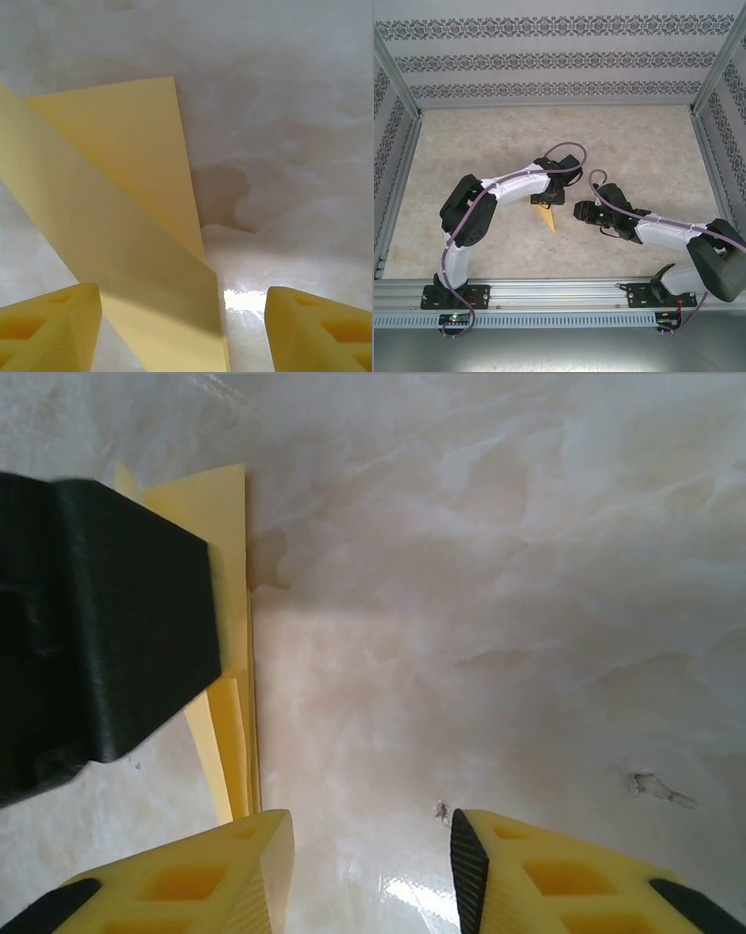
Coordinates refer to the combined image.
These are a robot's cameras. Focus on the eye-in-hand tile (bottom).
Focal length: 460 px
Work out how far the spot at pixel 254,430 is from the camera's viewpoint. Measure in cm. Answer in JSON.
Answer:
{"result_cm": 20.7}
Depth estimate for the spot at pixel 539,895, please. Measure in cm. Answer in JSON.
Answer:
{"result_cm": 6.0}
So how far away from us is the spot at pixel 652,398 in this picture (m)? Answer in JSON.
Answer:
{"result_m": 0.112}
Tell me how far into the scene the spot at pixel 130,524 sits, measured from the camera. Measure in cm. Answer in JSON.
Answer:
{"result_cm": 9.9}
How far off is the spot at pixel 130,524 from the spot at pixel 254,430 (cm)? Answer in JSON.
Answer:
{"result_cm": 13.2}
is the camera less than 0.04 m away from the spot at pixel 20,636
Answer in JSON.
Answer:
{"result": false}
